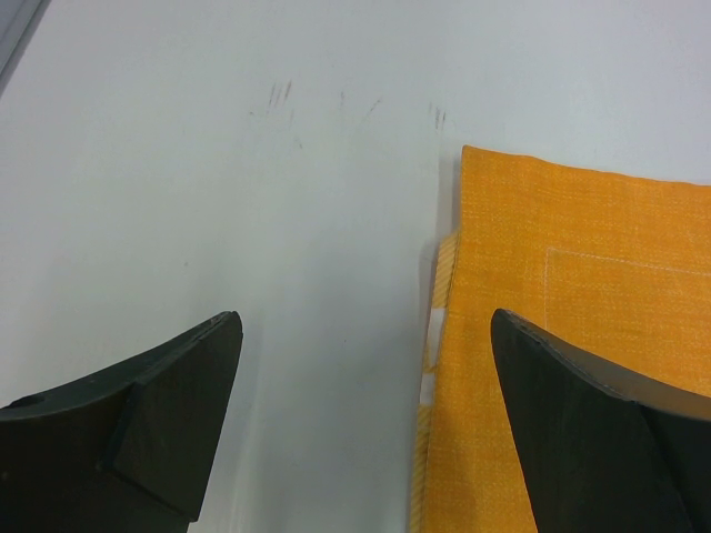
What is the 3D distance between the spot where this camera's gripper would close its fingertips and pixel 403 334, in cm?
4.8

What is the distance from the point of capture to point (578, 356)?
99mm

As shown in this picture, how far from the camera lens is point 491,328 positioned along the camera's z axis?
0.496ft

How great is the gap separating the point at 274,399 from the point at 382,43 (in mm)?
220

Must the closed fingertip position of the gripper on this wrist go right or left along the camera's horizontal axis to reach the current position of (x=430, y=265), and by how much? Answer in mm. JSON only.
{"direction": "right", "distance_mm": 32}

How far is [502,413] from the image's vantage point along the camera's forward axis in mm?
177

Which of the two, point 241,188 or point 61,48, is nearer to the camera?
point 241,188

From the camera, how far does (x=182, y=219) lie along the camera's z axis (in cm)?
21.8

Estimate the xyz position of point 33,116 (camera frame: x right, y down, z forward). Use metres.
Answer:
(-0.190, -0.088, 0.248)

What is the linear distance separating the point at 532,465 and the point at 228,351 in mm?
94

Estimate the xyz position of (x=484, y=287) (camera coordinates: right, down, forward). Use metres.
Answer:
(0.056, 0.009, 0.197)

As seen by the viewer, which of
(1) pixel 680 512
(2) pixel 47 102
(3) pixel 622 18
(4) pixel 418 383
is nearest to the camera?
(1) pixel 680 512

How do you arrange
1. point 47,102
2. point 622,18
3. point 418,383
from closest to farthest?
1. point 418,383
2. point 47,102
3. point 622,18

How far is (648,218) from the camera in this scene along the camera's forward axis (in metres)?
0.214

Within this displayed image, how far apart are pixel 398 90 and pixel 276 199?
0.100m

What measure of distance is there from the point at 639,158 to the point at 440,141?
0.108 metres

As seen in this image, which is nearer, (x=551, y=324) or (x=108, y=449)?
(x=108, y=449)

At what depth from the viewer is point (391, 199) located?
8.73 inches

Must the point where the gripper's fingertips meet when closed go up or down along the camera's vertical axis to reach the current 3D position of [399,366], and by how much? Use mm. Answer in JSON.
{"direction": "down", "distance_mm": 24}

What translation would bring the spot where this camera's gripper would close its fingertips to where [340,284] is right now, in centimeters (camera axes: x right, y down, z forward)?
(-1.1, -1.1, 5.4)

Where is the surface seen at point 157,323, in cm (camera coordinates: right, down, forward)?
(-9.3, 2.6, 19.6)

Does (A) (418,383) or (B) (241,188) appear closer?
(A) (418,383)

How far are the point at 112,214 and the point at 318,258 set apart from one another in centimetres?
10.9

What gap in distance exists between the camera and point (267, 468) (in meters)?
0.171

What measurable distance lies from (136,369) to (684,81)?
0.320 meters

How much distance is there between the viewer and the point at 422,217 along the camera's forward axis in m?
0.217

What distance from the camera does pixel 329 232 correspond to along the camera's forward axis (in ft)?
0.703
